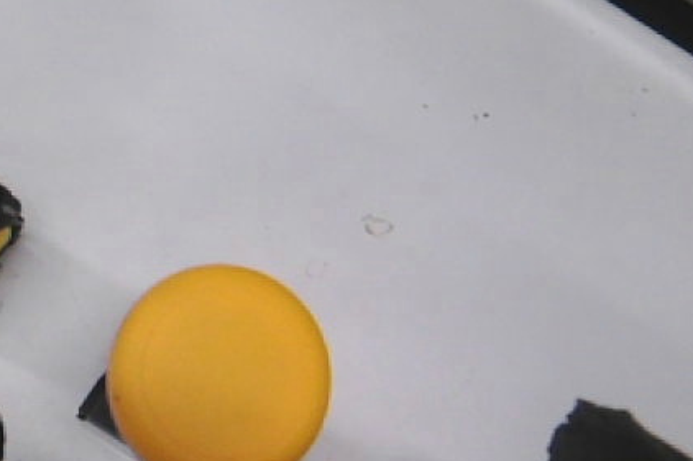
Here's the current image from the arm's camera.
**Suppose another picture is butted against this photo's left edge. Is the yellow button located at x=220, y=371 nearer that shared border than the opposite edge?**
yes

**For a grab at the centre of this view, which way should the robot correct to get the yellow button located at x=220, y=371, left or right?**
left

